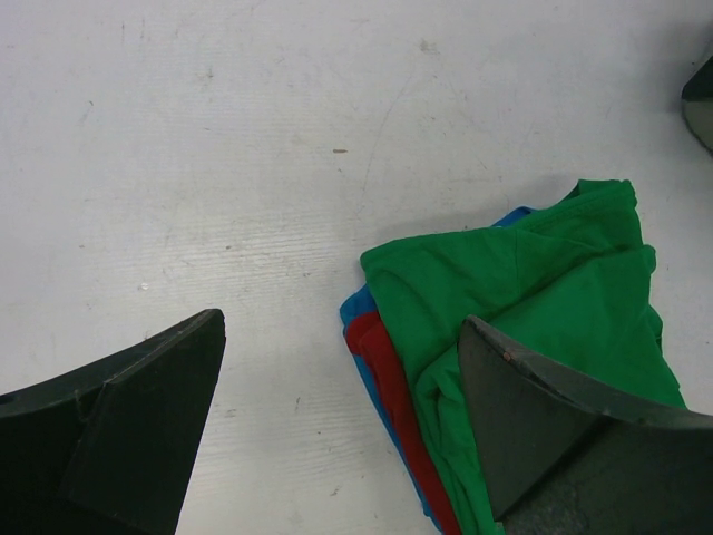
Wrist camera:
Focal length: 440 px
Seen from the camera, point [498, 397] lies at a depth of 10.7 cm.
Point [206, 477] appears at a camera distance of 33.4 cm.
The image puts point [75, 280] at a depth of 33.1 cm.
